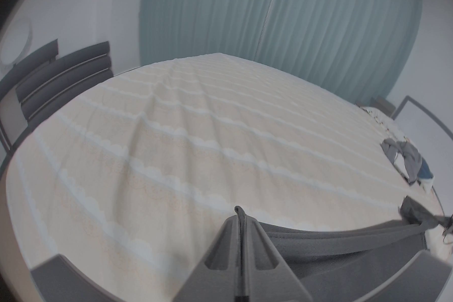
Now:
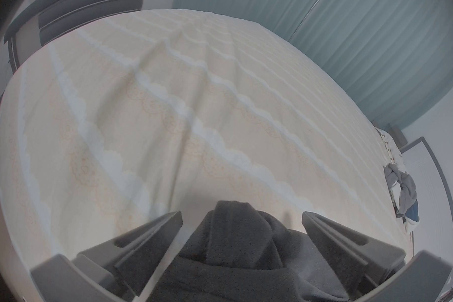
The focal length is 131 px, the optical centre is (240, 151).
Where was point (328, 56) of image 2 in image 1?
[293, 59]
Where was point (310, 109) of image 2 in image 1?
[290, 130]
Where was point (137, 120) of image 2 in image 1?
[148, 208]
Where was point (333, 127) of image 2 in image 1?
[317, 136]
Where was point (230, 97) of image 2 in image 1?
[215, 156]
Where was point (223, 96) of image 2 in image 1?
[210, 158]
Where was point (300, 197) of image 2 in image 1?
[300, 223]
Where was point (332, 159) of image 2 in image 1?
[323, 171]
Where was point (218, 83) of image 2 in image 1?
[202, 145]
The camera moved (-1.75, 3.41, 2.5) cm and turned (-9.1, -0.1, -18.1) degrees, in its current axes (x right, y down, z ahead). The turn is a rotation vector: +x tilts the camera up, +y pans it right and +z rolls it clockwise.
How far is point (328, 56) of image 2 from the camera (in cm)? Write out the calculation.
In image 1: (293, 59)
Lens distortion: too large to triangulate
Depth ~ 95.0 cm
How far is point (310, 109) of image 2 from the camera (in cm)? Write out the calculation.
In image 1: (290, 130)
Lens distortion: too large to triangulate
Depth ~ 24.7 cm
